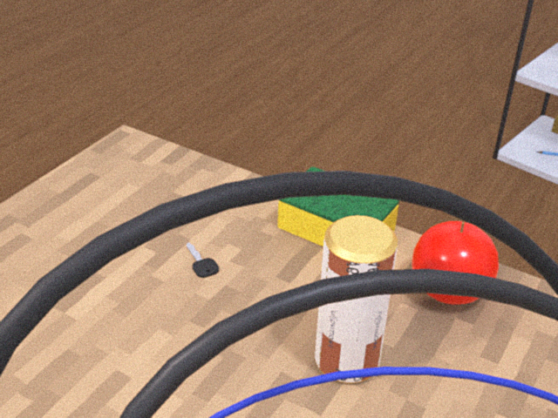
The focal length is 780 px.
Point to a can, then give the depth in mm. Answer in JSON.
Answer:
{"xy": [358, 319], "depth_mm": 576}

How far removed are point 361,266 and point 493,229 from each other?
0.590 ft

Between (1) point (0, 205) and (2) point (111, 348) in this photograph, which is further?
(1) point (0, 205)

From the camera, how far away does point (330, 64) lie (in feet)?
8.184

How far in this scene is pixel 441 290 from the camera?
333mm

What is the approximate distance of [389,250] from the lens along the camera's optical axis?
0.551 m

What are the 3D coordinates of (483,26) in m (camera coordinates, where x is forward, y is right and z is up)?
(2.766, 0.726, 0.648)

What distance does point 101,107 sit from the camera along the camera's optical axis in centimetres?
223.1

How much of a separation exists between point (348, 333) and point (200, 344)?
0.979ft

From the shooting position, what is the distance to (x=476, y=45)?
263.5 centimetres

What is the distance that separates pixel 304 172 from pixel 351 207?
44.3 cm

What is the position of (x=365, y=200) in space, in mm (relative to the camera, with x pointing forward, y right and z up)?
(756, 84, 8)

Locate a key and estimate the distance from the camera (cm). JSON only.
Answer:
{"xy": [202, 264], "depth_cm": 73.1}

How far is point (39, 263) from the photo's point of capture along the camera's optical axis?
28.75 inches

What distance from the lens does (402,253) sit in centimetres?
75.6

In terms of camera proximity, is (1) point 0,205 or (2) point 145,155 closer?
(1) point 0,205

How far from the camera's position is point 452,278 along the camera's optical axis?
334 millimetres

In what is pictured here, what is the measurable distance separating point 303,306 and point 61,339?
0.400 m

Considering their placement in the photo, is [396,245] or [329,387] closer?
[396,245]
